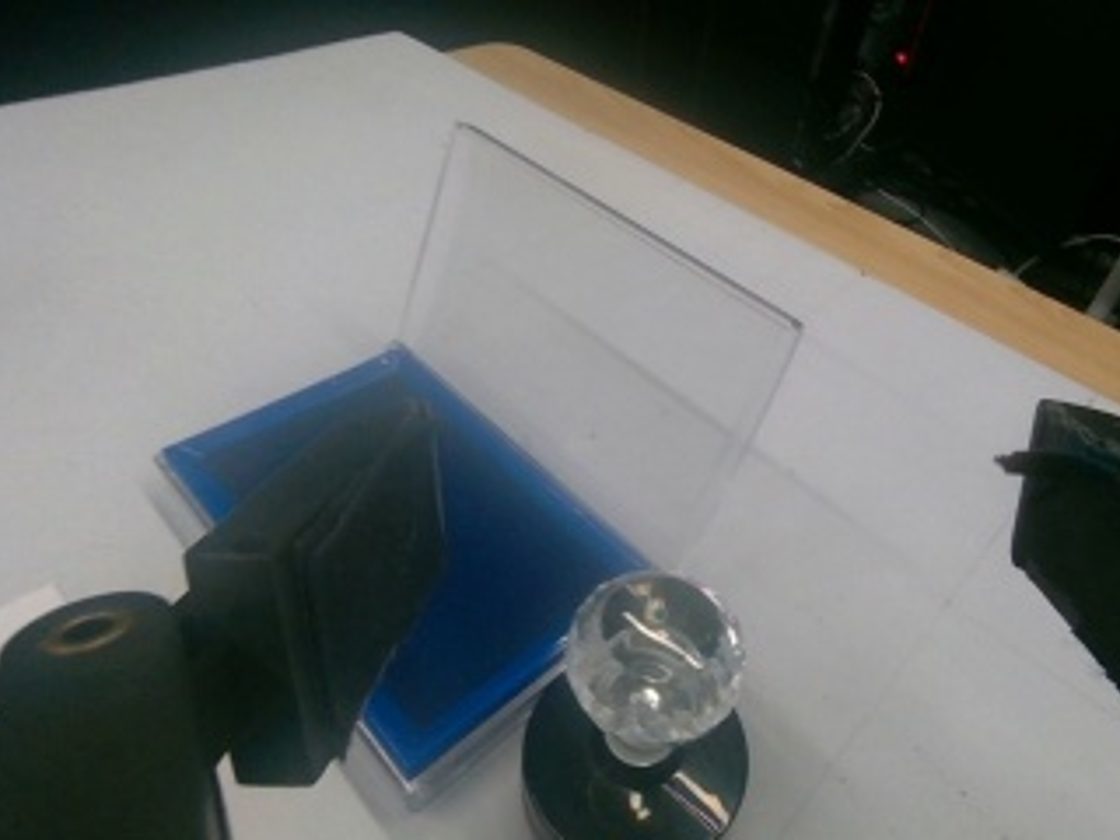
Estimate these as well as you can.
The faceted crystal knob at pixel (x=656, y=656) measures three centimetres across.
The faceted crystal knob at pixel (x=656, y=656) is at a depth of fourteen centimetres.
